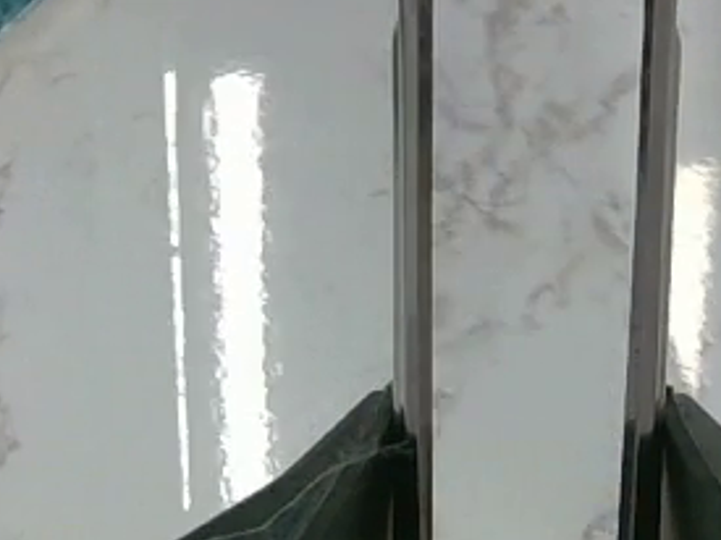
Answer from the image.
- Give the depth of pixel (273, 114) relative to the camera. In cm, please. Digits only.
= 31
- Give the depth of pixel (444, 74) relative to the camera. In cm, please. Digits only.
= 30
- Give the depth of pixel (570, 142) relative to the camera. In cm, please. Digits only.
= 29
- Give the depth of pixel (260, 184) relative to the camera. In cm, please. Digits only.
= 32
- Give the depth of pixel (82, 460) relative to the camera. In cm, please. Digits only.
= 35
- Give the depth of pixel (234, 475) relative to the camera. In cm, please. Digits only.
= 34
